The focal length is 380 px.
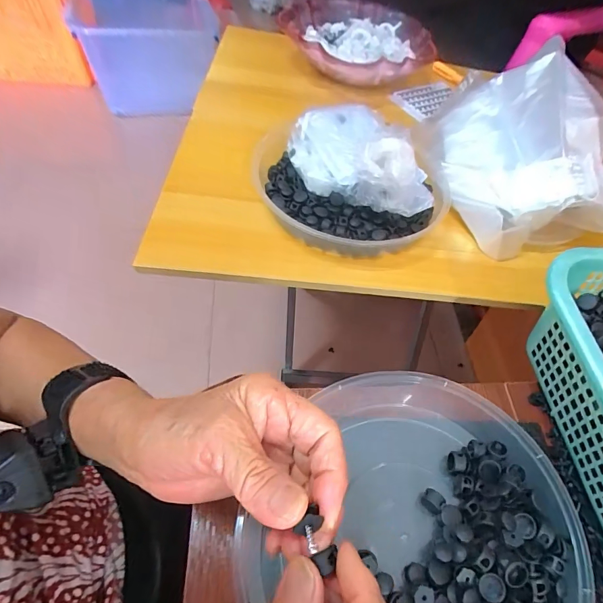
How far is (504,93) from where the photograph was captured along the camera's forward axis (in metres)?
0.544

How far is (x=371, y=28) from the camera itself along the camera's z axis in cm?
73.6

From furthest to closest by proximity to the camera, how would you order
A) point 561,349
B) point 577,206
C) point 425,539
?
point 577,206, point 561,349, point 425,539

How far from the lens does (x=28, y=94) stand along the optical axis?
1.567m

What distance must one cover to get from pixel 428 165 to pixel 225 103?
0.316 meters

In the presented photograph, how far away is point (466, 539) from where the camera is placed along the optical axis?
23.2 centimetres

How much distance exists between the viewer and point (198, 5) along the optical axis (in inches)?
57.92

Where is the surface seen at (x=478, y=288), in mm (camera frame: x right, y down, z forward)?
(205, -13, 415)

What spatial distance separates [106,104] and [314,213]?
1.430 m

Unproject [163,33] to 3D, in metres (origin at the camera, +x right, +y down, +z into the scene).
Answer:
(-0.418, -0.828, 1.377)

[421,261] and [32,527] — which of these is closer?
[32,527]

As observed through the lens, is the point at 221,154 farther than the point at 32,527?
Yes

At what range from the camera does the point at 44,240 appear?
1782mm

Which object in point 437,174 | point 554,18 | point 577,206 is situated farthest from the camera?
point 554,18

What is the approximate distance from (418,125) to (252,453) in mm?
600

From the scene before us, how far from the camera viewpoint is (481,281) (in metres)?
0.420

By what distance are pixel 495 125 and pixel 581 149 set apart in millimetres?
118

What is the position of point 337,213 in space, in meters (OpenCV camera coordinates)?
(0.047, -0.099, 0.460)

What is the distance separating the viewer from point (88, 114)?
5.223 feet

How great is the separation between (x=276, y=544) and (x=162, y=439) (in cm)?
7.9

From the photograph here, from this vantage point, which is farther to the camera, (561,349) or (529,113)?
(529,113)

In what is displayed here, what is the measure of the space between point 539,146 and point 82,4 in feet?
5.136

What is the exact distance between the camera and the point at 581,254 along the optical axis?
1.052 feet
